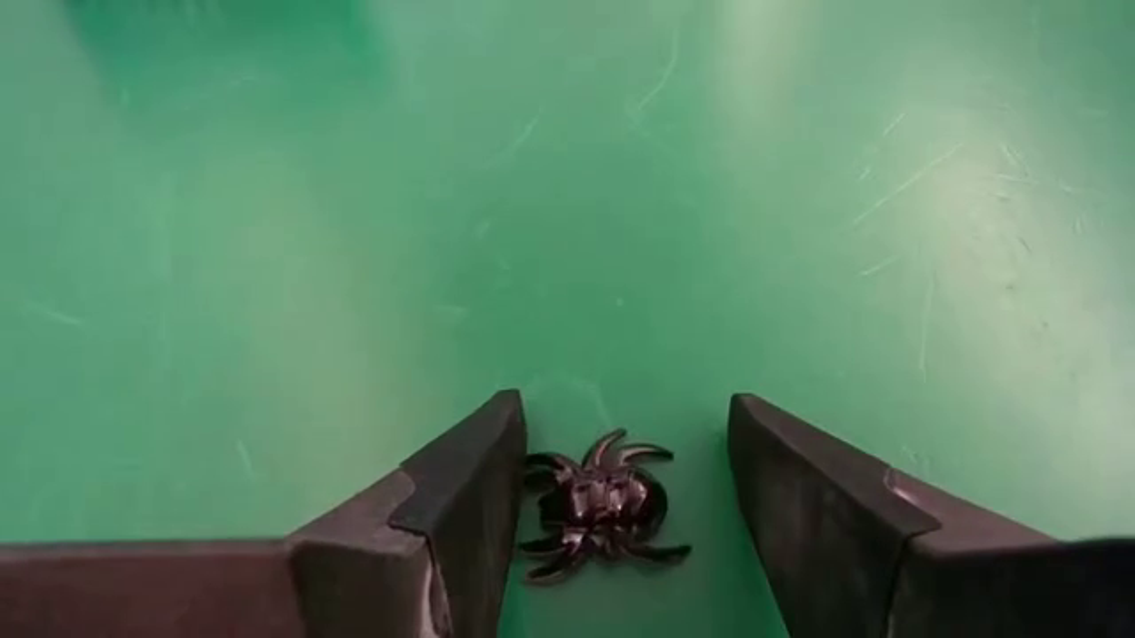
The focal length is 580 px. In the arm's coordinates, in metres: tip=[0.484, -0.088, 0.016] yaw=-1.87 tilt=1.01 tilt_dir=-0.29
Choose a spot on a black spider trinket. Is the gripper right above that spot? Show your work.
Black spider trinket: at (602, 511)
Where the gripper would land: (626, 424)
Offset right in the image ≈ -0.005 m
Offset up in the image ≈ -0.016 m
Image right, in the arm's axes = (cos(yaw), sin(yaw)) = (cos(-1.87), sin(-1.87)) = (-0.295, -0.956)
Image up, in the arm's axes = (-sin(yaw), cos(yaw)) = (0.956, -0.295)
Move = offset right × image right + offset up × image up = -0.005 × (-0.295, -0.956) + (-0.016) × (0.956, -0.295) = (-0.014, 0.009) m
Target = tip + move = (0.484, -0.088) + (-0.014, 0.009) = (0.470, -0.079) m
Distance to move = √((-0.014)² + 0.009²) = 0.017 m
Lined up (within 0.02 m)? 0.017 < 0.02, so yes
